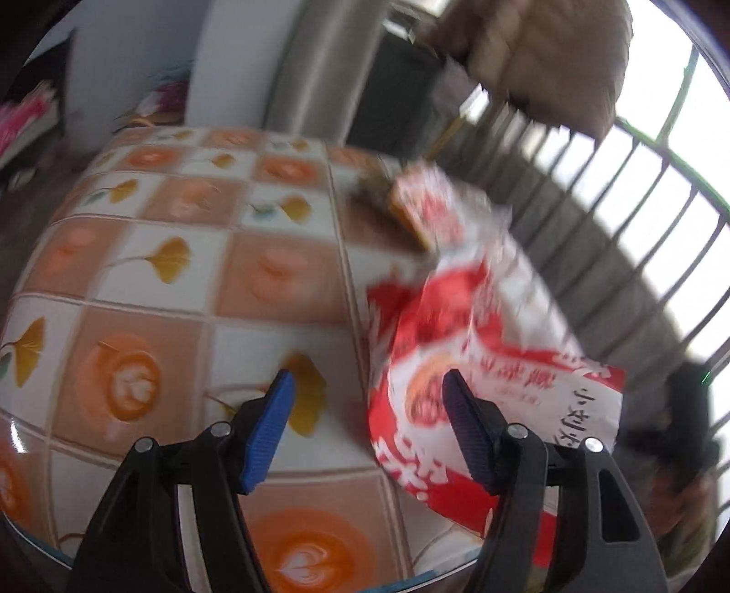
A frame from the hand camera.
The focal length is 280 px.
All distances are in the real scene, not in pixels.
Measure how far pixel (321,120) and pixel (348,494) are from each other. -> 94.1 centimeters.
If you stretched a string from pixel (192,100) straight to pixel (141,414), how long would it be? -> 98.6 centimeters.
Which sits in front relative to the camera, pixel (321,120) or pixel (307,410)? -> Pixel (307,410).
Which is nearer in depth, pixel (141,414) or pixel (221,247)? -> Pixel (141,414).
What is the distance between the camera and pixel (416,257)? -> 28.8 centimeters.
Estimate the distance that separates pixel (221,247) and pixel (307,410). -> 14.7 centimeters.
